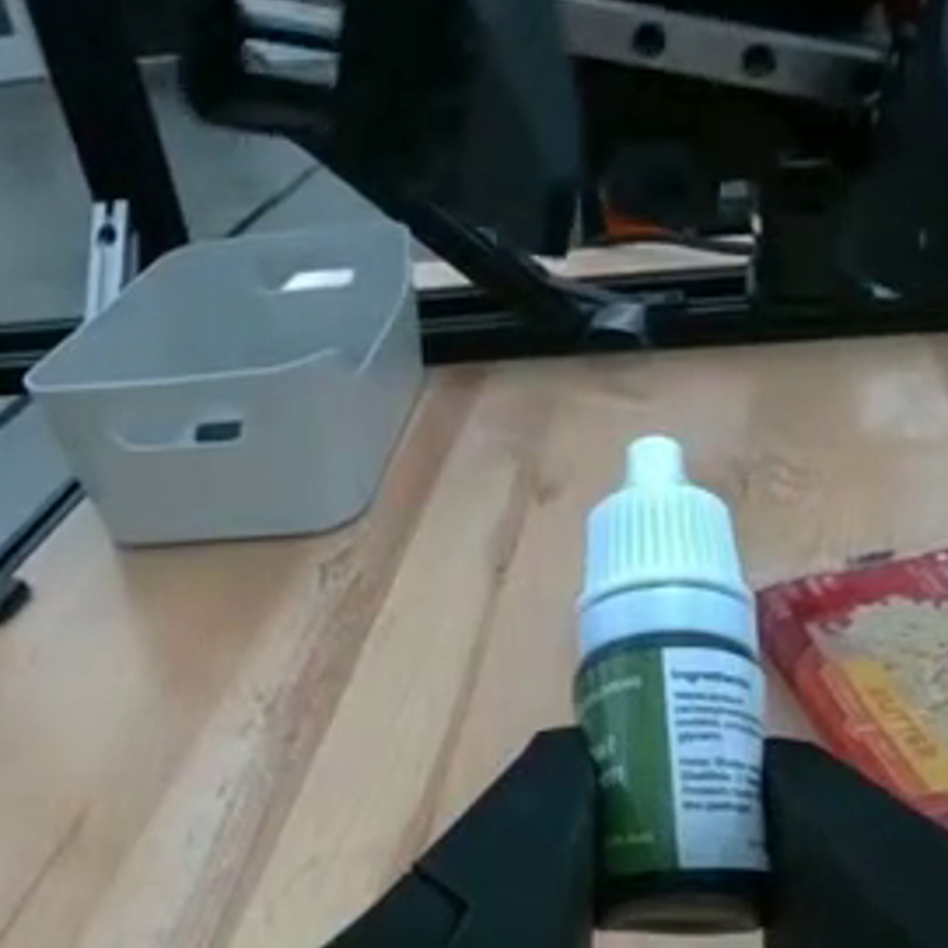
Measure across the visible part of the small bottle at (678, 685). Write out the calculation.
True size ~ 1.8 cm
Edge pixels: (575, 689), (760, 682)
Size in pixels = sqrt((760 - 575)**2 + (689 - 682)**2) = 185 px
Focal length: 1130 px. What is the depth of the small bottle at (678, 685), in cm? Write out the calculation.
Depth = focal length * true size / size in pixels = 1130 * 1.8 / 185 = 11.0 cm
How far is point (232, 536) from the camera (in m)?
0.500
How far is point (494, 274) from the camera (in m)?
0.620
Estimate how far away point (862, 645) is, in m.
0.361
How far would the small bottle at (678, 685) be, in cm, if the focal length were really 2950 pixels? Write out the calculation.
Depth = focal length * true size / size in pixels = 2950 * 1.8 / 185 = 28.7 cm
